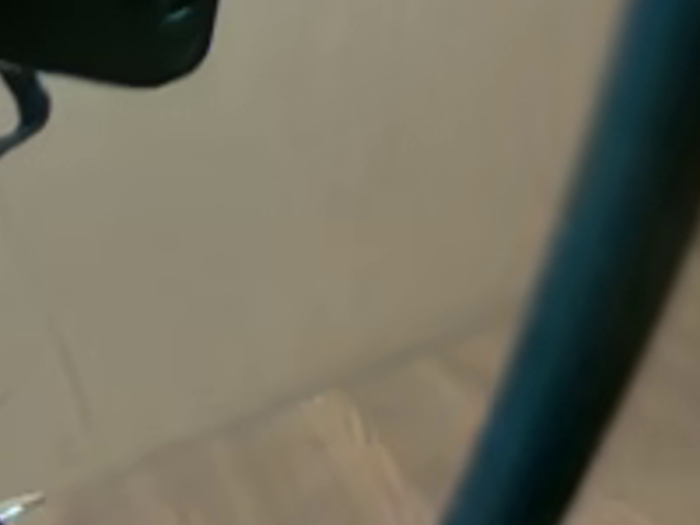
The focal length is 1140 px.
Question: Distance of the surface at 29,404 relative to the surface at 54,155, in cm? Round it.
Answer: I'd say 23 cm.

Question: What is the distance between the camera and the surface at 187,495, in cm? Round it.
Answer: Somewhere near 96 cm.

Question: does the surface at 152,498 exceed 50 cm in distance from the camera
Answer: Yes

Question: I want to know how far the surface at 316,341 is from the camera. [cm] Round it.
Answer: 107 cm, roughly.

Question: How much distance lies between the surface at 187,495 and the surface at 316,341, point to point, in cm? Round it.
Answer: roughly 20 cm

